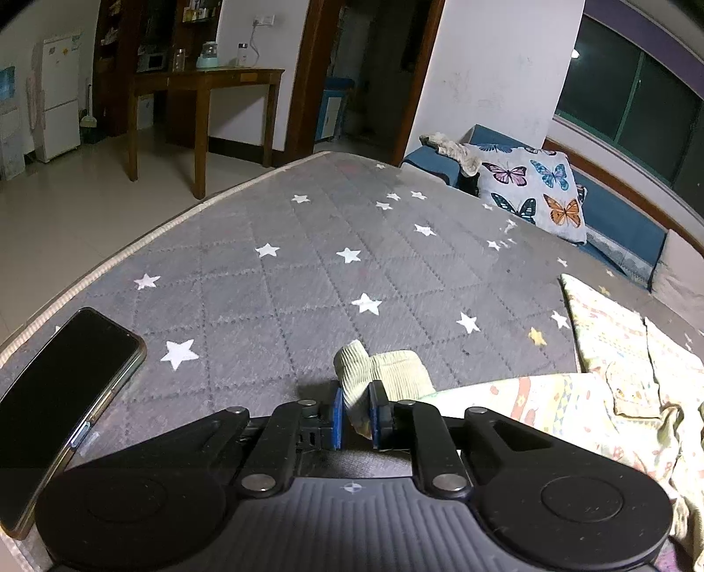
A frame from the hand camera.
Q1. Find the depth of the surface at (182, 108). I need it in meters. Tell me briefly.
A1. 2.25 meters or so.

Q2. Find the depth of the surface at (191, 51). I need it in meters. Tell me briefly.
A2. 1.65 meters or so.

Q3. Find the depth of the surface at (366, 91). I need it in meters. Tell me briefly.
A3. 3.27 meters or so.

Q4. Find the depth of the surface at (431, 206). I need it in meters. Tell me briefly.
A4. 0.46 meters or so.

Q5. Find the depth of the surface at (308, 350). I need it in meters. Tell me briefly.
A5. 0.22 meters or so.

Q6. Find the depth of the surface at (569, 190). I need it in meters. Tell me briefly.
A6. 1.29 meters or so.

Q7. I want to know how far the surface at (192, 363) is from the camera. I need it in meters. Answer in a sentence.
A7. It's about 0.20 meters away.

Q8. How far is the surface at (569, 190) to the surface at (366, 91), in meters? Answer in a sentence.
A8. It comes to 2.96 meters.

